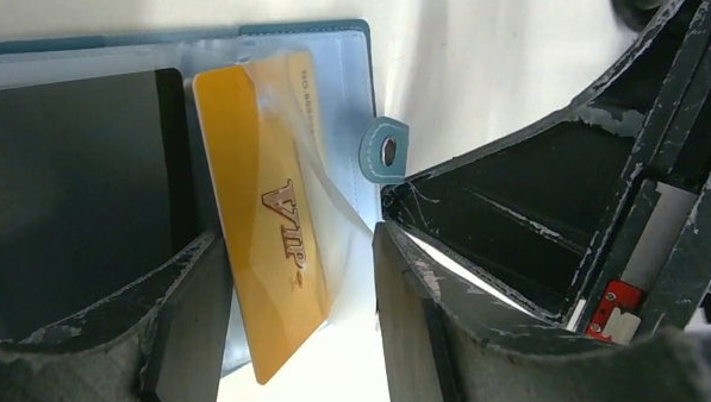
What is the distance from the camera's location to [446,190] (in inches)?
7.21

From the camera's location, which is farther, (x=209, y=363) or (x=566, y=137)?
(x=566, y=137)

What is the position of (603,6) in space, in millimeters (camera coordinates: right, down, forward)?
(189, -150, 404)

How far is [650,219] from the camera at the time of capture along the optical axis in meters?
0.141

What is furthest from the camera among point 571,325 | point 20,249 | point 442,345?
point 571,325

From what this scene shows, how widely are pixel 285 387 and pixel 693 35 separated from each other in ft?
0.533

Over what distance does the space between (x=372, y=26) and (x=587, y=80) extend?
0.272 m

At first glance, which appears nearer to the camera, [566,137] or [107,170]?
[107,170]

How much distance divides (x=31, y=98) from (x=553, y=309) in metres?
0.148

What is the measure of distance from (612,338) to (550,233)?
0.114 feet

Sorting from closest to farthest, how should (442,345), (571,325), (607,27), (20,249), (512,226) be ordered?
(442,345)
(20,249)
(571,325)
(512,226)
(607,27)

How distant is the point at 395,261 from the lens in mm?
113

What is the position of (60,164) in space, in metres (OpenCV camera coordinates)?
(-0.062, -0.008, 0.102)

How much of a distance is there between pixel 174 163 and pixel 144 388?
6.9 cm

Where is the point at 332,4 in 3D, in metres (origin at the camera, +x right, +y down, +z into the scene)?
(-0.008, -0.068, 0.173)

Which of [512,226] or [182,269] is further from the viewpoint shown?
[512,226]

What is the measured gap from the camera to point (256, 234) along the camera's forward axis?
13.8 centimetres

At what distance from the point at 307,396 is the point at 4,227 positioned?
0.433ft

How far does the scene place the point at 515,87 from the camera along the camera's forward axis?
300mm

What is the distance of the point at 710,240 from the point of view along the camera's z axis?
0.130 metres

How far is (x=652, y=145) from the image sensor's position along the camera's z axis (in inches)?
5.49

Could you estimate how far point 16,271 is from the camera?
99 millimetres

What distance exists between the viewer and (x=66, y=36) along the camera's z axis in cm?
10.8
